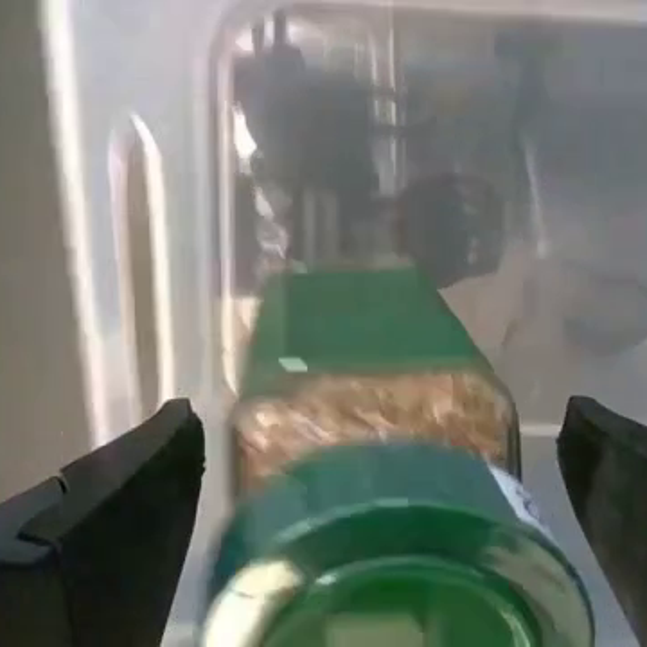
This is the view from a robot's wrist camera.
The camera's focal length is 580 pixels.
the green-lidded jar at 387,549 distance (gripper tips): 0.047 meters
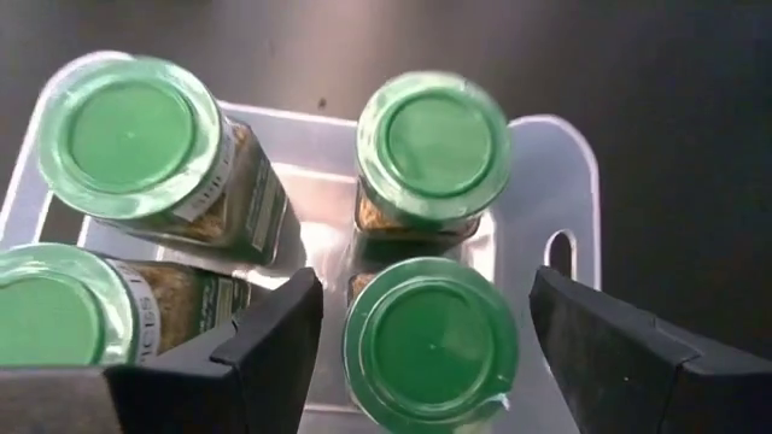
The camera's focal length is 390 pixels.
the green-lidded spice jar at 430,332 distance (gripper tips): 0.017 meters
